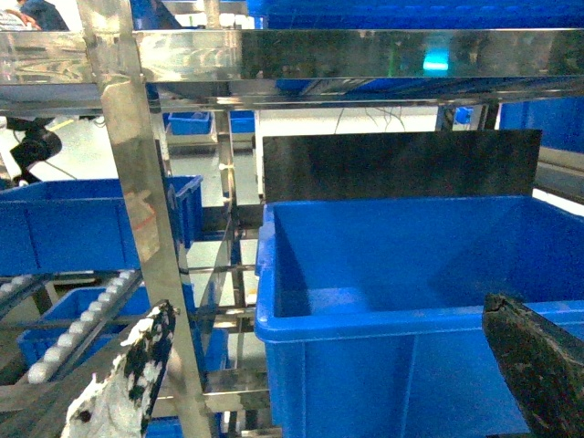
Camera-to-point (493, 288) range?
66.1 cm

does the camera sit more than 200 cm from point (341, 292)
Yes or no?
no

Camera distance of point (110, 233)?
78.9 cm

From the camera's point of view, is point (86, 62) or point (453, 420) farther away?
point (453, 420)

